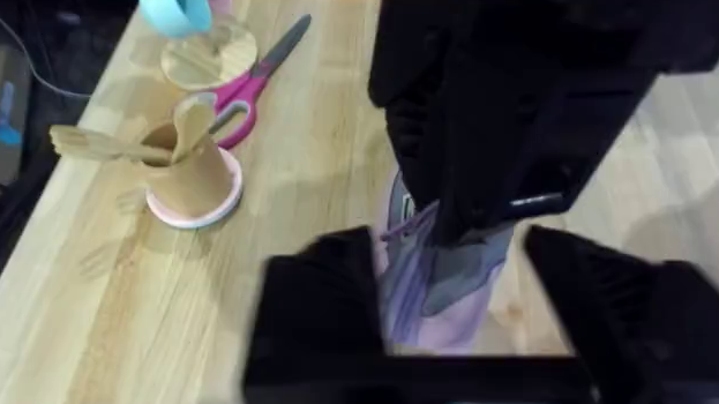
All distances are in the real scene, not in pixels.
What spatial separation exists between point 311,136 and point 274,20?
0.581ft

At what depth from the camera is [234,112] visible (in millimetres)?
406

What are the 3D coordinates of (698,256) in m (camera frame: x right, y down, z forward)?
(0.270, 0.044, 0.338)

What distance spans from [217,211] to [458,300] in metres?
0.217

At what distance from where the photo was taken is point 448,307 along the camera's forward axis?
0.200 meters

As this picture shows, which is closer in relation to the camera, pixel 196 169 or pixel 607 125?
pixel 607 125

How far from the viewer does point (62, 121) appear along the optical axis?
149.4 cm

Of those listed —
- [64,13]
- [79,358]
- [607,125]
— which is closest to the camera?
[607,125]

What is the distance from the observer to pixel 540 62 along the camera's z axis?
0.097m

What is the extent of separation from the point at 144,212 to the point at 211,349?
13.5cm

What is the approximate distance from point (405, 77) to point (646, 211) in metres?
0.312

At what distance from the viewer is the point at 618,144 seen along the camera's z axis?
39.3 cm

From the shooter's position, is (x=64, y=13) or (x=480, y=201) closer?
(x=480, y=201)

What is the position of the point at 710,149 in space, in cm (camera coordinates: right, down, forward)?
(32.2, -4.8, 39.2)

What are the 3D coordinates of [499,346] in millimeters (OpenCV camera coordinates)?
(100, 104, 302)

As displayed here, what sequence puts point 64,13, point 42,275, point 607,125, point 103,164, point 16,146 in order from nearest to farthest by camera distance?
1. point 607,125
2. point 42,275
3. point 103,164
4. point 16,146
5. point 64,13

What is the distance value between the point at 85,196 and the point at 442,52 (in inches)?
14.00

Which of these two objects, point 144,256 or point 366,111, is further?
point 366,111

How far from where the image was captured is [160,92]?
1.396 feet

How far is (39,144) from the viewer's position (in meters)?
1.438

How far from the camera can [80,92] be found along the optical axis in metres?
1.576

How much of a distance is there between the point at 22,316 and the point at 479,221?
1.155 ft

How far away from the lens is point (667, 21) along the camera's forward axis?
86mm
